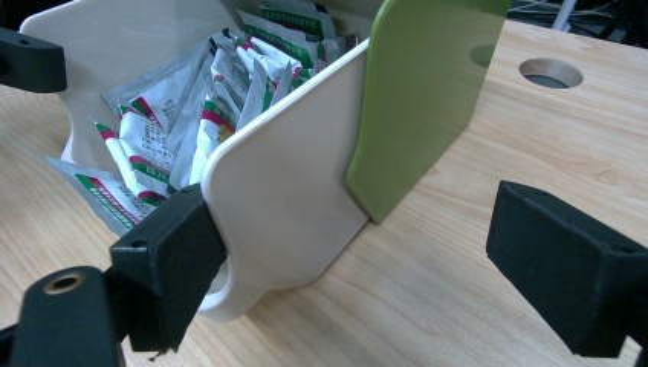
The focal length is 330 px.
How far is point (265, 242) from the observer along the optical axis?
0.326ft

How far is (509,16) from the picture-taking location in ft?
5.44

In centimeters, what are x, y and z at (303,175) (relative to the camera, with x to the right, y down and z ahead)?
(-0.6, -0.2, 9.6)

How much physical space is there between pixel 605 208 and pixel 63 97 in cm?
29.7

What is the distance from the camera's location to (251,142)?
0.07 meters

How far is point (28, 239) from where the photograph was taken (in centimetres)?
20.4

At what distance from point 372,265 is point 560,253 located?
4.54 inches

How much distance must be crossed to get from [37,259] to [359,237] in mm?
190

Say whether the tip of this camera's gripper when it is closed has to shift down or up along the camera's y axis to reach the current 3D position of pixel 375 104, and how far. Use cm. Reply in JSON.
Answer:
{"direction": "up", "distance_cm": 3.4}

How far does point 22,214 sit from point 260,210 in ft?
0.73

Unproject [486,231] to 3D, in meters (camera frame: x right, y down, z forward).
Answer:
(0.094, 0.028, 0.190)

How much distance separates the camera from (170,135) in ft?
0.59

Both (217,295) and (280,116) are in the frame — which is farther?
(217,295)

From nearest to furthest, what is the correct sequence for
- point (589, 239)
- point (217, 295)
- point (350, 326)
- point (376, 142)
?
point (589, 239) < point (217, 295) < point (376, 142) < point (350, 326)

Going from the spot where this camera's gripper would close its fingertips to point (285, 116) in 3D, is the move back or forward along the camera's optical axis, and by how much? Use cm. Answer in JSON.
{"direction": "back", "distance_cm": 3.4}

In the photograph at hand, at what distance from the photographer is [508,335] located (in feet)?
0.50

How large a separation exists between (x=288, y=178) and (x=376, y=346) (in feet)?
0.34

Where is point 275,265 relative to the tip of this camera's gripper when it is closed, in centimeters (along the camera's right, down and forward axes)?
(-2.6, 2.3, 0.6)

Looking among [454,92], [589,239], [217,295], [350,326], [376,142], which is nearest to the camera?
[589,239]

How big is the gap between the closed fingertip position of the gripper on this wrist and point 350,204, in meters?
0.05

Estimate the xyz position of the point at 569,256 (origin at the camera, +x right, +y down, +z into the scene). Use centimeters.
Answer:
(5.2, 1.5, 6.9)

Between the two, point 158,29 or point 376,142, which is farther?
point 158,29

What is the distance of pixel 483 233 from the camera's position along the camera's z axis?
189 millimetres

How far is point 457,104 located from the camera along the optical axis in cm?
20.0

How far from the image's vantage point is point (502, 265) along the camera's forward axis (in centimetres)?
9.1

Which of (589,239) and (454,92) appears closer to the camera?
(589,239)

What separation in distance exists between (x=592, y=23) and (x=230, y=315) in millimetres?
2060
